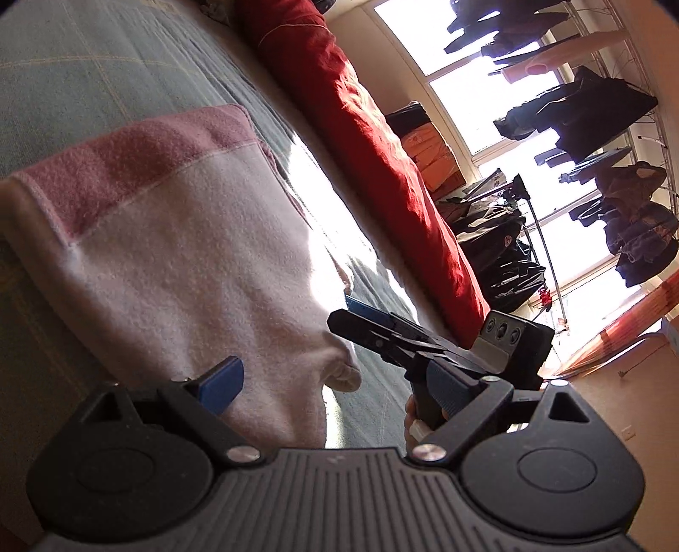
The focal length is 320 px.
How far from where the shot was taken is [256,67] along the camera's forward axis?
518mm

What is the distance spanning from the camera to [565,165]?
188.0 centimetres

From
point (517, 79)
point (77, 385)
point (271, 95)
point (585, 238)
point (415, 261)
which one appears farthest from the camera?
point (585, 238)

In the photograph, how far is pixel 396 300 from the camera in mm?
598

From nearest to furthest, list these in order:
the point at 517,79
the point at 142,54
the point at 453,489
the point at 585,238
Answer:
the point at 453,489
the point at 142,54
the point at 517,79
the point at 585,238

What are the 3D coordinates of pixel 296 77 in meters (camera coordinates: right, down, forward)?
(-0.090, -0.466, 0.592)

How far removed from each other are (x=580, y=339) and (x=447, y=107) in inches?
87.02

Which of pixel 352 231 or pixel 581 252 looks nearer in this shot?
pixel 352 231

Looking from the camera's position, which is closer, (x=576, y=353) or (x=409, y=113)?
(x=409, y=113)

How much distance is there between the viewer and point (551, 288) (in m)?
2.51

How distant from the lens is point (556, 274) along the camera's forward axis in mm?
2663

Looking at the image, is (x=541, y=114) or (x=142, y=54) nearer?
(x=142, y=54)

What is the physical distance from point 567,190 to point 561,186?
3.18 inches

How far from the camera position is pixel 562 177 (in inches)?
74.23

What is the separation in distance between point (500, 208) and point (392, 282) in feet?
5.11

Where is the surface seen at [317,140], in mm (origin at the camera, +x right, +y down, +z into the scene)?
(-41, -311, 623)

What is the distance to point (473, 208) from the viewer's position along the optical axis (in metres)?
1.99

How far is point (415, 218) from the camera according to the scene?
2.469 feet

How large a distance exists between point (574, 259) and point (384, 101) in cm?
240.6

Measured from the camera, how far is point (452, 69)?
6.094 ft

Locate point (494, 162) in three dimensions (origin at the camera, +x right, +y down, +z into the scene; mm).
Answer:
(1299, -1016, 2215)

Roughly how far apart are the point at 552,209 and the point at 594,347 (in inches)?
50.92

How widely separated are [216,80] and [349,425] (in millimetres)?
444
